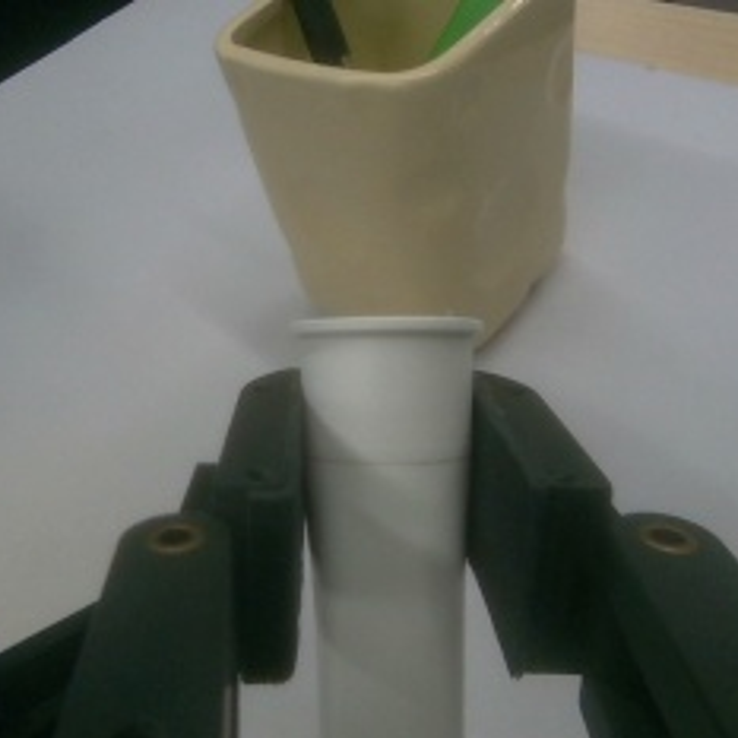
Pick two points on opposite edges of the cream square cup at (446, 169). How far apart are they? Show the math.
Real size ≈ 9.9 cm
Opposite edges: (258, 169), (565, 169)
Size in the image = 565 - 258 = 307 px
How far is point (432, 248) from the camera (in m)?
0.200
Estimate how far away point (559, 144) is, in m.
0.216
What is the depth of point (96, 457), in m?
0.259
